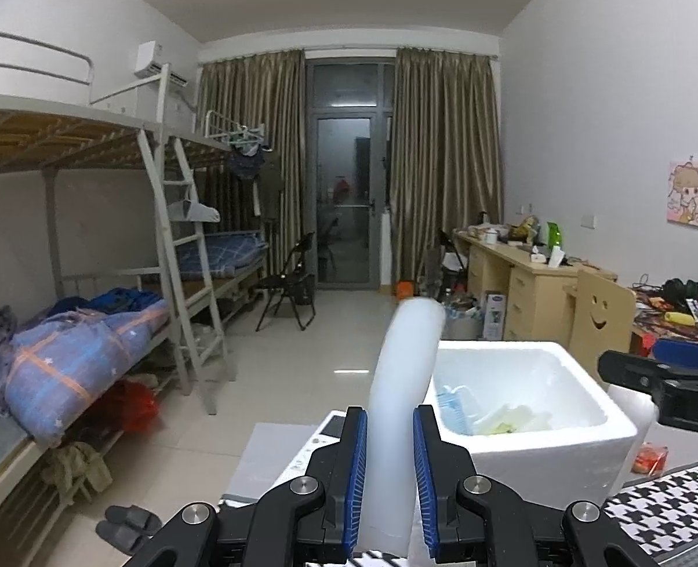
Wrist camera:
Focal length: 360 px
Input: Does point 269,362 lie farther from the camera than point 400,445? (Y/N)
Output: Y
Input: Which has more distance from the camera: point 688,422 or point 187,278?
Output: It's point 187,278.
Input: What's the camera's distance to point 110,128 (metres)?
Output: Point 110,128 sits about 1.26 metres away.
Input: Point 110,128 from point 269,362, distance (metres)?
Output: Best guess: 1.74 metres.
